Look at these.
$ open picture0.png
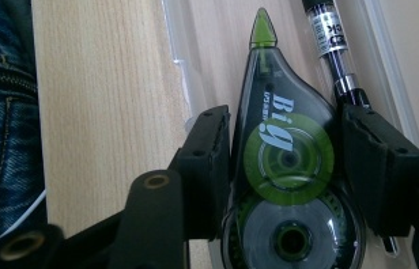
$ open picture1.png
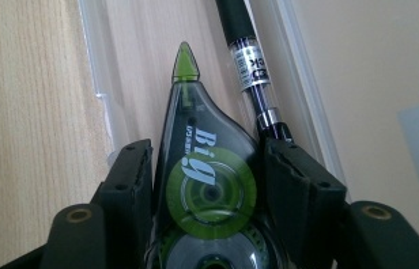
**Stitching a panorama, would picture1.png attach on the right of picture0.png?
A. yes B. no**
A

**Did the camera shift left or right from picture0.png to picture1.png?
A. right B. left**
A

